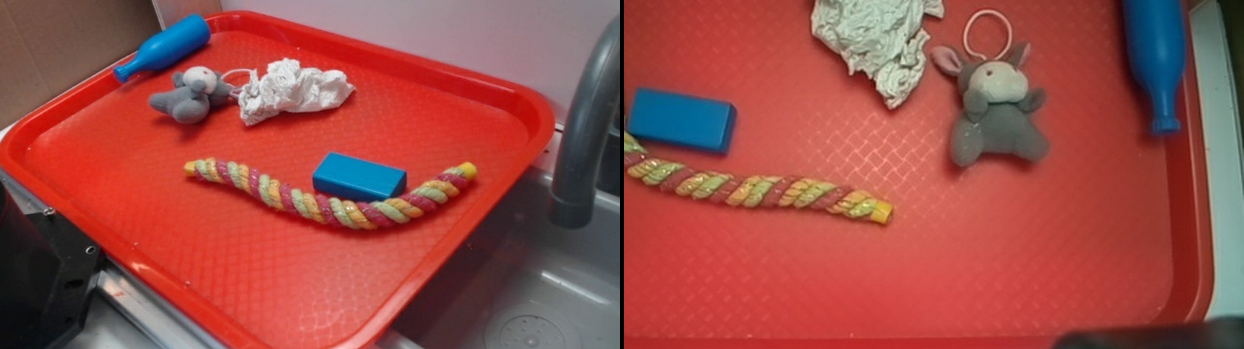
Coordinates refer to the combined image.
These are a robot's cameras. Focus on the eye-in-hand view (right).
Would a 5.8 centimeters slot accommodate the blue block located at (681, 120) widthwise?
Yes.
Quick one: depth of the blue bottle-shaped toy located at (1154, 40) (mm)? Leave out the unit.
274
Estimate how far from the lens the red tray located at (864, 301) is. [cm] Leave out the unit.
28.4
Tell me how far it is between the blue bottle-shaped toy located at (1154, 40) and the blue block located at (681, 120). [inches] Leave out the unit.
11.2
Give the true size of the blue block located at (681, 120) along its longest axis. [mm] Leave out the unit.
64
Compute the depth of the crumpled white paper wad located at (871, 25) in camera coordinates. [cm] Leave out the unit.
27.2
